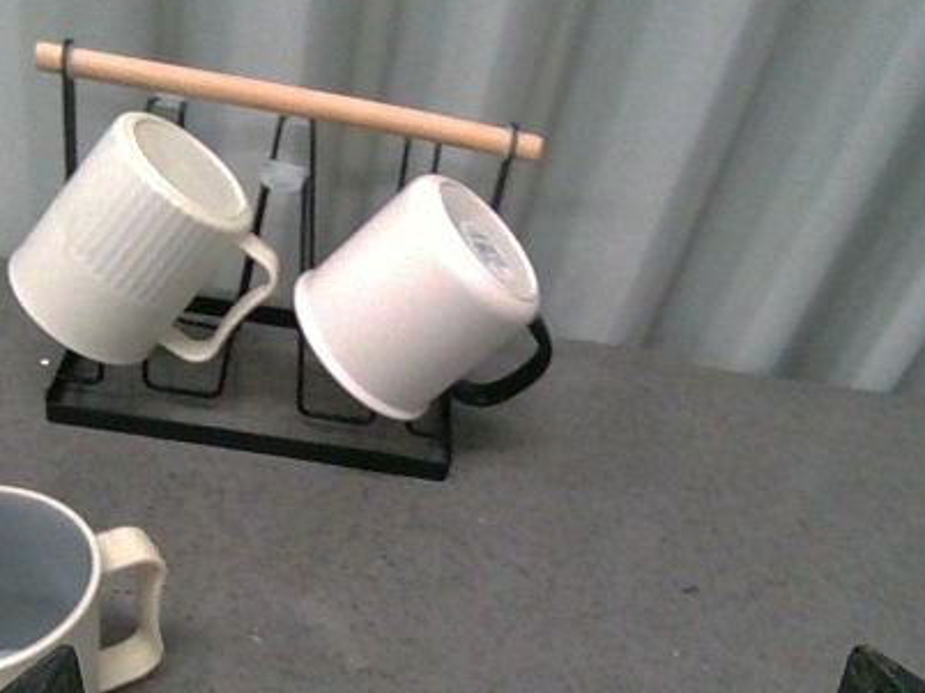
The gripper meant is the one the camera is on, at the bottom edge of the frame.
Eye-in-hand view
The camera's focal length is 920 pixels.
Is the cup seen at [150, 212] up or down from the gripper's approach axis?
down
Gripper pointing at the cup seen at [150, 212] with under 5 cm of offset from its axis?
nope
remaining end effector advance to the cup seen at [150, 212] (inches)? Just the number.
12.9
